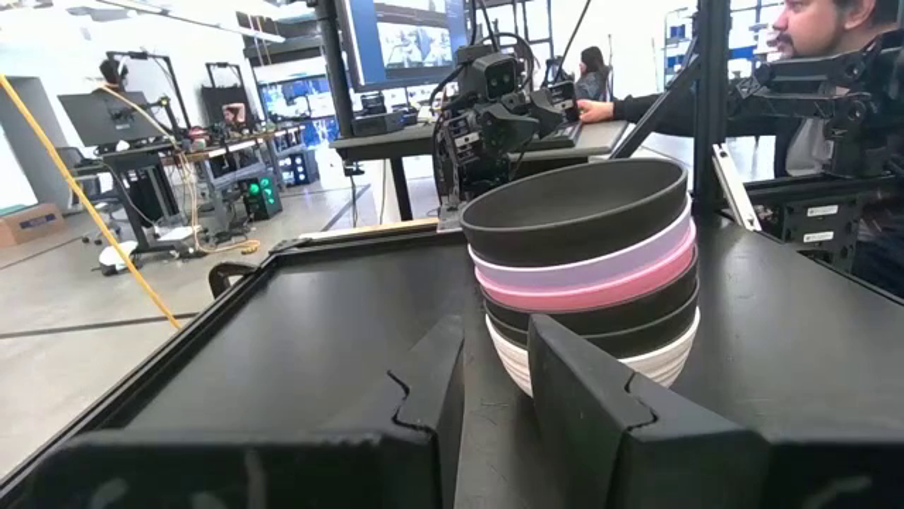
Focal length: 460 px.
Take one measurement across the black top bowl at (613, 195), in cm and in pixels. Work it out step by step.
True size ≈ 13.1 cm
Opposite edges: (467, 235), (686, 191)
Size in the image = √((686 − 467)² + (235 − 191)²) = 223 px
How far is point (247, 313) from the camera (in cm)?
61.5
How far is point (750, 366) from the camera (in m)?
0.368
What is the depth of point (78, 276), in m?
3.825
